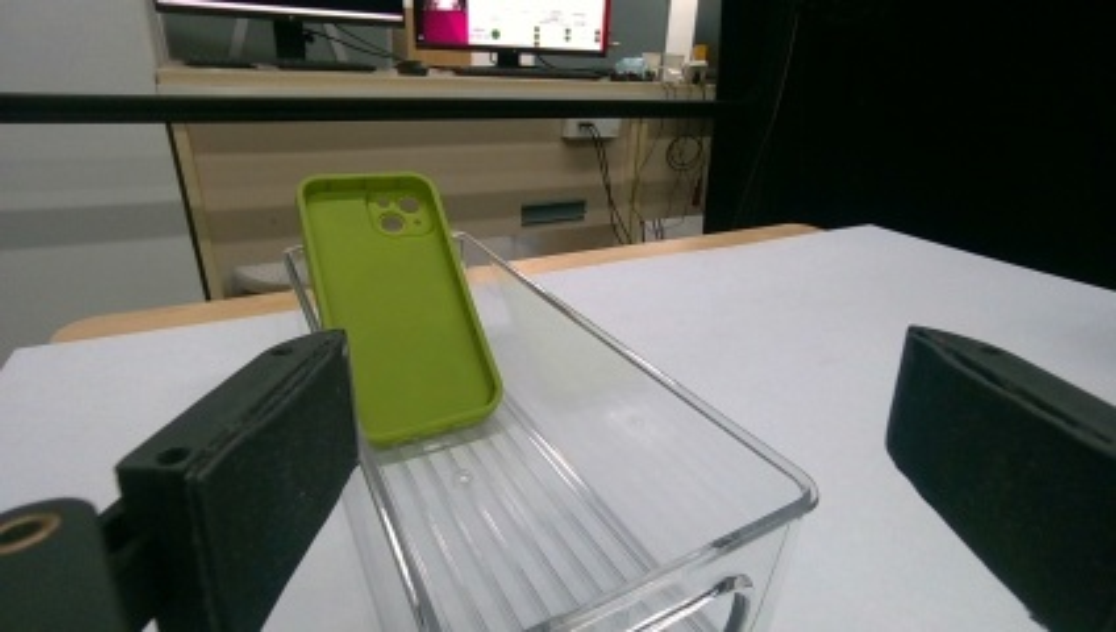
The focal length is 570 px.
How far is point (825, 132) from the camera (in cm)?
142.0
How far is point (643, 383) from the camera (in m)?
0.20
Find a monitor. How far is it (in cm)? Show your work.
Position in the image: (506, 27)
Opposite edges: (414, 32), (609, 32)
Size in the image = 609 - 414 = 195 px
Real size ~ 61.3 cm
Depth = focal length * real size / size in the image = 570 * 61.3 / 195 = 179.2 cm
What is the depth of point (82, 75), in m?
1.05
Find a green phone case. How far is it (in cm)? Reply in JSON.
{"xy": [393, 296], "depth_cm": 29.6}
